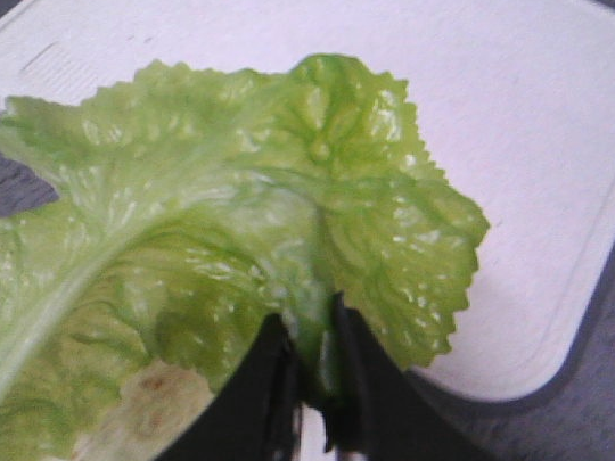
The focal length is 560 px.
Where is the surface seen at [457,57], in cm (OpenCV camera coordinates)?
(7.6, -8.8, 28.4)

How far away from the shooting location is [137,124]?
0.145 metres

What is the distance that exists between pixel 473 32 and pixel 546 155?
7.7cm

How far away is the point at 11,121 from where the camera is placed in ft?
0.446

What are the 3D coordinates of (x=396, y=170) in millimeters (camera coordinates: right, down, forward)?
(24, -16, 147)

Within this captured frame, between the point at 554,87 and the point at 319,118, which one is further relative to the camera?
the point at 554,87

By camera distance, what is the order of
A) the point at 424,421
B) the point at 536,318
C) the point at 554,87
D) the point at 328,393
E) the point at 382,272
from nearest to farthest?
the point at 424,421, the point at 328,393, the point at 382,272, the point at 536,318, the point at 554,87

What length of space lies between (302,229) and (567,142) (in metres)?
0.194

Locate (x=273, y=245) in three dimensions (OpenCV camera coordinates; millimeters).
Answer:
(-7, 3, 125)

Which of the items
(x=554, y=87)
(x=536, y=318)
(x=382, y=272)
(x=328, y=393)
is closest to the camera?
(x=328, y=393)

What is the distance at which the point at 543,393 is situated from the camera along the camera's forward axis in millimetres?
226

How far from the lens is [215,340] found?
0.130 meters

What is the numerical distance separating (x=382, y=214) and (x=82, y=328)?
73mm

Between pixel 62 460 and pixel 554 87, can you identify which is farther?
pixel 554 87

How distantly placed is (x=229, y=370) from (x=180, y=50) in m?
0.195

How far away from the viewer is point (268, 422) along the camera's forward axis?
0.252 feet

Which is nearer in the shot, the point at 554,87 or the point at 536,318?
the point at 536,318

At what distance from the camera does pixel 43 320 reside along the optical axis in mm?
123

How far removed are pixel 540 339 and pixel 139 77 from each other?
181mm

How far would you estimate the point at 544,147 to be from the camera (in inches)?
10.49

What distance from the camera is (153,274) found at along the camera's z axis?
0.130 metres

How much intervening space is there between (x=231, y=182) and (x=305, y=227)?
0.071ft

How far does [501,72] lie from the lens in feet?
0.925
